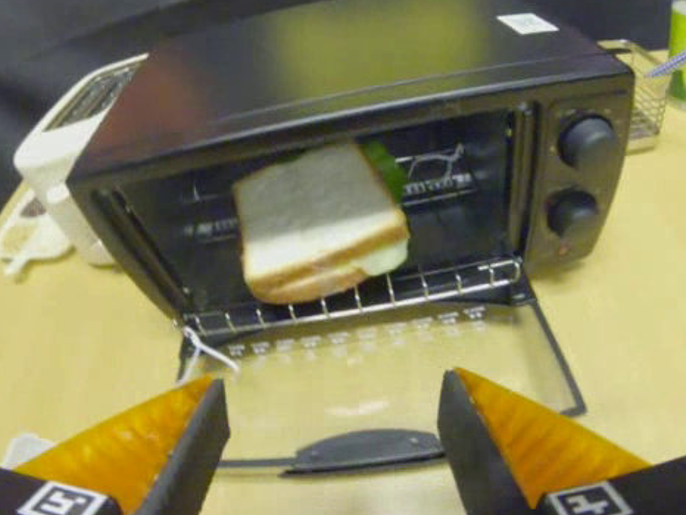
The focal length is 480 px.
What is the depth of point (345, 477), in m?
0.228
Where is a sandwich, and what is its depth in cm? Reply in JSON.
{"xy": [321, 221], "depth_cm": 28.8}
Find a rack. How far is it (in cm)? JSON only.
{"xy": [361, 297], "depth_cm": 31.3}
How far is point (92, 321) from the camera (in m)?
0.386
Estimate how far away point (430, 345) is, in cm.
30.3
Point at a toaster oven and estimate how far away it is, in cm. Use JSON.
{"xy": [354, 133], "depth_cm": 22.9}
